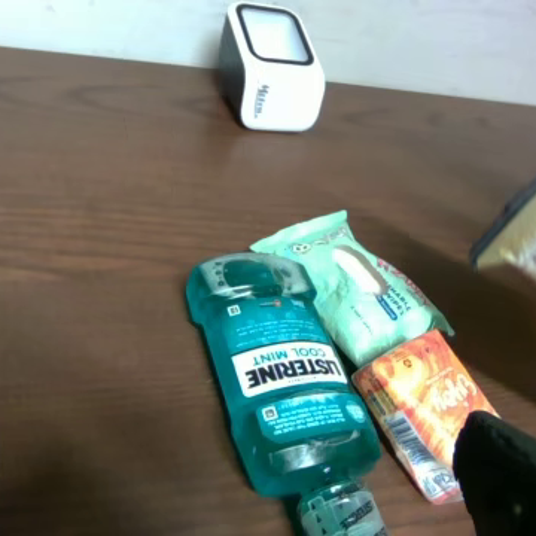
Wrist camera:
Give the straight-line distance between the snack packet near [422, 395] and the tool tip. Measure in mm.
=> 176 millimetres
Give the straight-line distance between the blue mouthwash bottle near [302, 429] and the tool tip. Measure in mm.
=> 127 millimetres
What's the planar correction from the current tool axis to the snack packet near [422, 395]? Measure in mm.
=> 99 millimetres right, then 89 millimetres down
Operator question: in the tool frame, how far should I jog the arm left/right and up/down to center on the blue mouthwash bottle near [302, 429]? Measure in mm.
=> 36 millimetres right, then 84 millimetres down
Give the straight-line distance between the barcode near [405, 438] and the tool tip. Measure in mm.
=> 178 millimetres
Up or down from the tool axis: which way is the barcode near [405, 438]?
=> down
